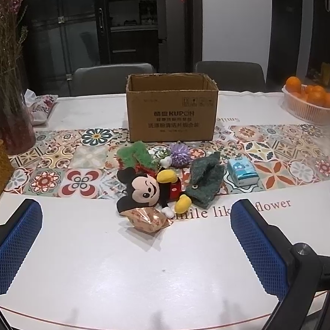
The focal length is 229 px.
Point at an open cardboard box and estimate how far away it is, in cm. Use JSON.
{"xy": [172, 112], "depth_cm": 57.7}
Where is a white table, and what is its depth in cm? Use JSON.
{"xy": [139, 274], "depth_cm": 31.6}
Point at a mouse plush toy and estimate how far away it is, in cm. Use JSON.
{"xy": [152, 190], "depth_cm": 41.7}
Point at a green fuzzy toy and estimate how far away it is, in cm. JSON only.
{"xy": [137, 155], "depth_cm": 49.7}
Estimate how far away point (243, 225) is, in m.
0.096
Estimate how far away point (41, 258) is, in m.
0.338
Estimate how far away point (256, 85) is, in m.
0.975
